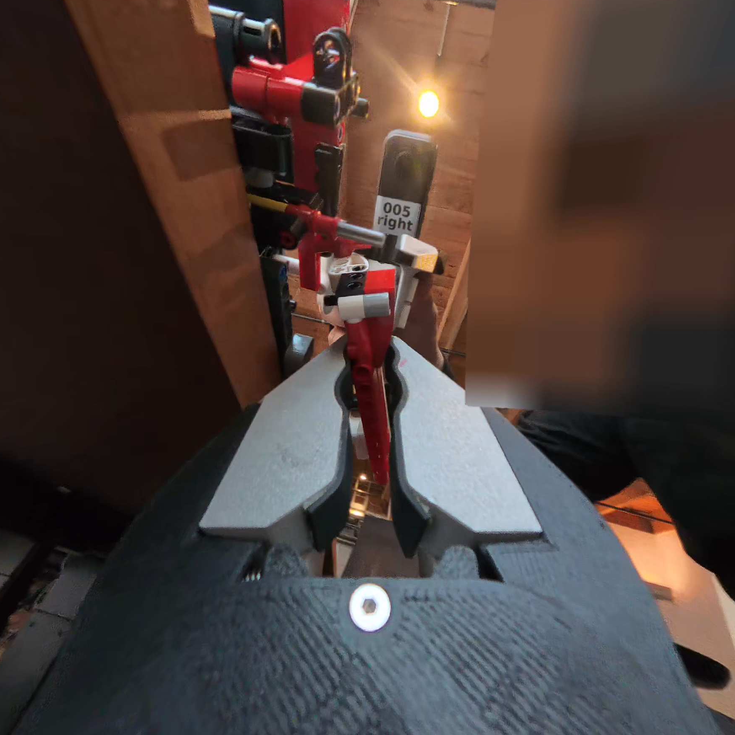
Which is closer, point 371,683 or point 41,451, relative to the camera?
point 371,683

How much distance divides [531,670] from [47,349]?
147 millimetres

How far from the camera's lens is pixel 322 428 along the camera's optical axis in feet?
0.284

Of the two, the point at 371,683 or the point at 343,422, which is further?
the point at 343,422

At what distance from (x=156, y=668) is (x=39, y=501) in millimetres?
532

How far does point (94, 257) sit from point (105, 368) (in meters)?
0.055

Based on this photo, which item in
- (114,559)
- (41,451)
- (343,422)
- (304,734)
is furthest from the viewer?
(41,451)

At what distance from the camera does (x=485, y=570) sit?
60 mm

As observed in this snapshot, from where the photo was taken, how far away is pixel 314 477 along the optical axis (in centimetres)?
7.4

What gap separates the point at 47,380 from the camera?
0.435 feet

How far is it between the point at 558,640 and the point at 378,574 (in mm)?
1413

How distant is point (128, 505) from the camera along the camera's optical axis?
13.82 inches

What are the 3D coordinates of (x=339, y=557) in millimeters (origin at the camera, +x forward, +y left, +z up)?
(4722, 395, -2680)

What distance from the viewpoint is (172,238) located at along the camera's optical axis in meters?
0.067

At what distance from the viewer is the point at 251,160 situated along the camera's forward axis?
0.278 feet

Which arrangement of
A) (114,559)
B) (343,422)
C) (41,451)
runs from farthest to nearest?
(41,451)
(343,422)
(114,559)

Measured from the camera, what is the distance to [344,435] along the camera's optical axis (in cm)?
8.5

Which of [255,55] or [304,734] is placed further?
[255,55]

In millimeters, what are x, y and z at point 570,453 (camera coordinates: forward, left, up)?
(364, -221, -94)

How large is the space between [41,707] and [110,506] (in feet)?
1.520

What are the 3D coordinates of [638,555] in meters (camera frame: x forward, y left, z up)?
(4.134, -3.378, -2.355)

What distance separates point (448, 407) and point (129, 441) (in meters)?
0.166

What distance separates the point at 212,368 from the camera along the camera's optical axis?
100 millimetres
